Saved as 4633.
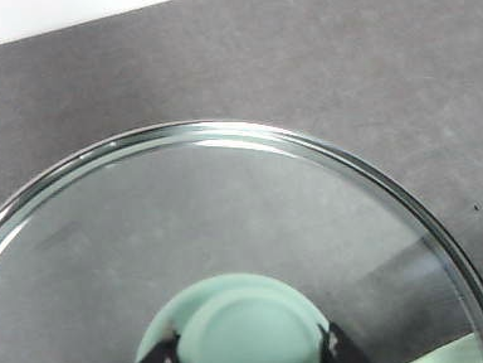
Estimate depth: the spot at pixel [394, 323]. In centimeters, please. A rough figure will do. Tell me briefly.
40cm, roughly.

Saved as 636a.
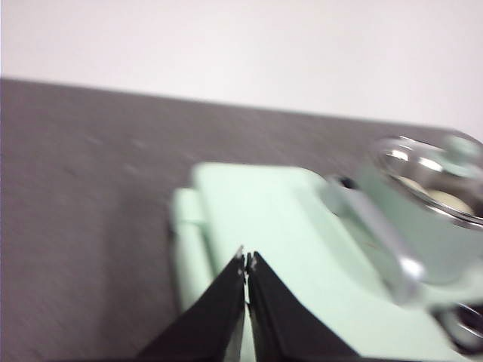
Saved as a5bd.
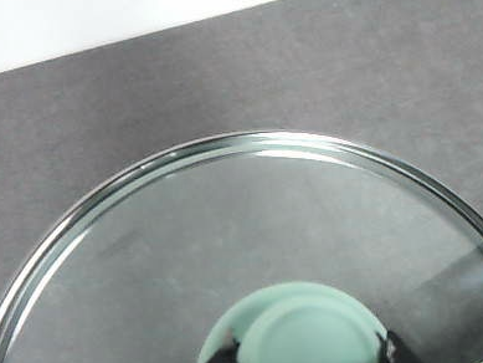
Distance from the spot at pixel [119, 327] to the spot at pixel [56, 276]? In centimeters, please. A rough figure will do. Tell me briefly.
About 25cm apart.

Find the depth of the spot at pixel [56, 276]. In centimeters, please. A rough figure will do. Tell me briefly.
Looks like 16cm.

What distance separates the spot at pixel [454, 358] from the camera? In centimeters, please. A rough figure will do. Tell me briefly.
Roughly 38cm.

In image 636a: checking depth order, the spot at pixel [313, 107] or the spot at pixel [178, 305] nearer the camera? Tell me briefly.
The spot at pixel [178, 305], by the look of it.

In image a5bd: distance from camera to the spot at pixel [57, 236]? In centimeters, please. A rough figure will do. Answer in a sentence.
The depth is 16cm.

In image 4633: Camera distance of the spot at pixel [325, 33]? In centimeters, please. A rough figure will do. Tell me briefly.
Looks like 53cm.

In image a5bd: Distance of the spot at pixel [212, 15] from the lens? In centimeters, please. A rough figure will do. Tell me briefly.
About 54cm.

